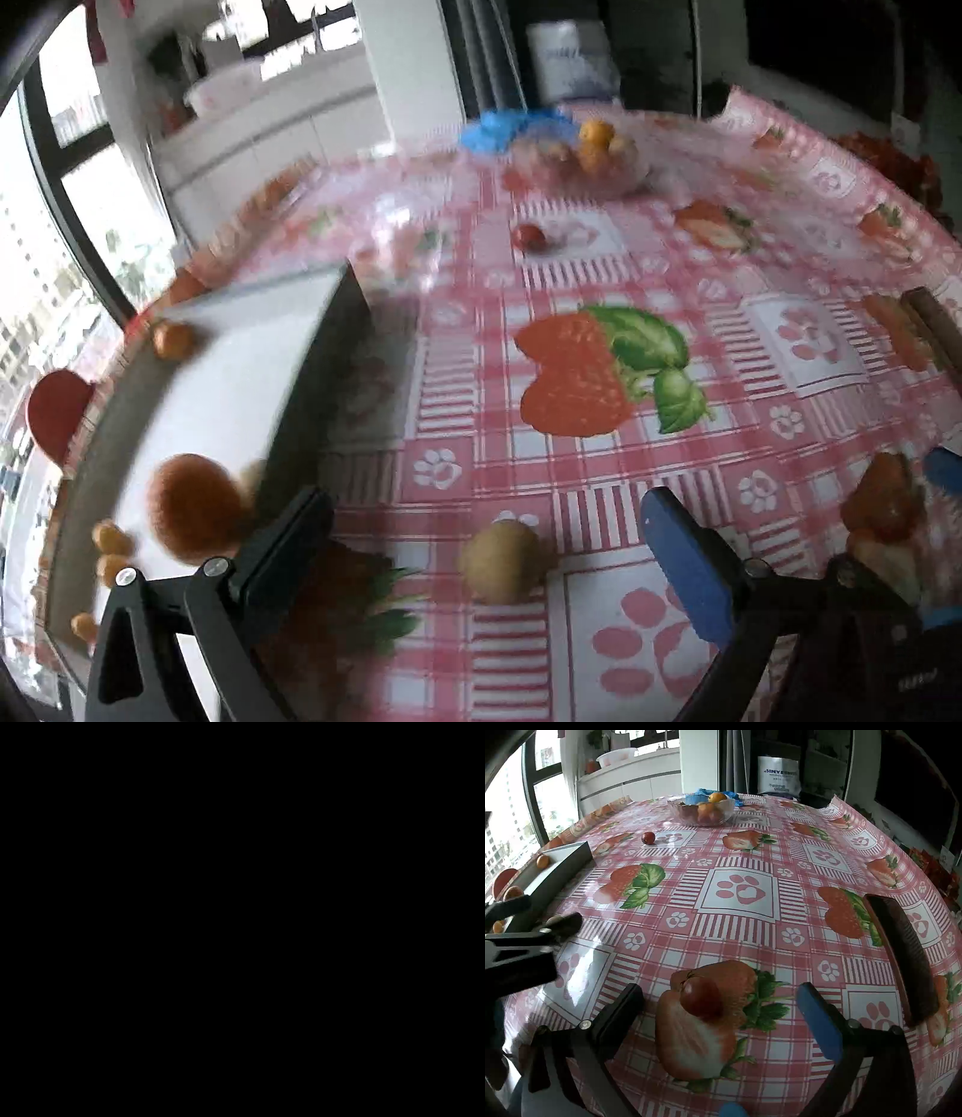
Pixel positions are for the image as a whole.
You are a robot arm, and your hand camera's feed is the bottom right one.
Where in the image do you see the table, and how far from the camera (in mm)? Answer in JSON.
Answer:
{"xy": [783, 938], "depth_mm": 140}

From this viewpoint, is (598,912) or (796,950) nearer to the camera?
(796,950)

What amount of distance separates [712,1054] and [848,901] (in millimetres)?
204

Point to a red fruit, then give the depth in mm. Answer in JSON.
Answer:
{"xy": [701, 998], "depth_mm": 94}

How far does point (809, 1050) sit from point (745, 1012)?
0.051 metres

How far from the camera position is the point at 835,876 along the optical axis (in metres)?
0.200

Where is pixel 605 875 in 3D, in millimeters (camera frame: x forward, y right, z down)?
(206, -155, -80)

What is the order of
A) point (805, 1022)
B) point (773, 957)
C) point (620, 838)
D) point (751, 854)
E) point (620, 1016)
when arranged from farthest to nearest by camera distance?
1. point (620, 838)
2. point (751, 854)
3. point (773, 957)
4. point (805, 1022)
5. point (620, 1016)

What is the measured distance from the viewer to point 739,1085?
7.7cm

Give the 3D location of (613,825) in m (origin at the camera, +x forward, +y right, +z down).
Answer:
(0.366, -0.281, -0.289)

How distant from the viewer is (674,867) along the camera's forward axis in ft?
0.675

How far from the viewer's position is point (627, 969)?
12.4 centimetres

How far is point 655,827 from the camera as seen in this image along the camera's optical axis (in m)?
0.308

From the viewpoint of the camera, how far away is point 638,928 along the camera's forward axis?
0.149 meters

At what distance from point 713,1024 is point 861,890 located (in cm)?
24.1

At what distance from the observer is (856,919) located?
0.504ft

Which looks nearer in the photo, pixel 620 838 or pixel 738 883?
pixel 738 883

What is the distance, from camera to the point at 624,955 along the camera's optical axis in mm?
132

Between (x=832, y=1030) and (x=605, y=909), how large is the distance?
209mm
